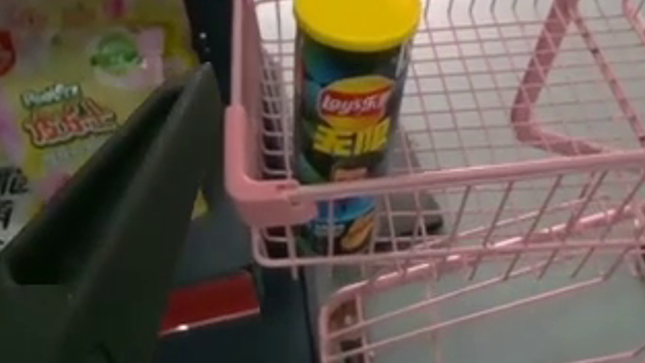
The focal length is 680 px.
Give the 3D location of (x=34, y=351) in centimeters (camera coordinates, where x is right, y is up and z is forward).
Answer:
(-2.9, -1.7, 7.5)

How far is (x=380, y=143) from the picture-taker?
400 mm

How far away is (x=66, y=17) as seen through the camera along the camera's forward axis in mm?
614

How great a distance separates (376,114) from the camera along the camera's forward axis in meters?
0.376

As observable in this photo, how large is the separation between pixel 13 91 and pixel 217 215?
0.656 feet

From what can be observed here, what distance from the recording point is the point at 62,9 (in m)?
0.611

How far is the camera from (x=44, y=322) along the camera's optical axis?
0.258 ft

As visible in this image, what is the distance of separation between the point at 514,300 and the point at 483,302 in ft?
0.178

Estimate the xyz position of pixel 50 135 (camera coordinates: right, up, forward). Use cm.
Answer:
(-21.8, 4.0, 58.8)

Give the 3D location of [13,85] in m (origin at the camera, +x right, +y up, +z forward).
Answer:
(-0.241, 0.078, 0.569)

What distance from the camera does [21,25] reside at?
2.017 ft

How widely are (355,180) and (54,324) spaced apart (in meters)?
0.342

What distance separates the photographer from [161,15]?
0.624m

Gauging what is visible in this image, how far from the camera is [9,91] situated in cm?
57.1

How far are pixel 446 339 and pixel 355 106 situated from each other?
78.5 centimetres

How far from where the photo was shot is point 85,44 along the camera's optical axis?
1.804ft

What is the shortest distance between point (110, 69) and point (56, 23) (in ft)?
0.354
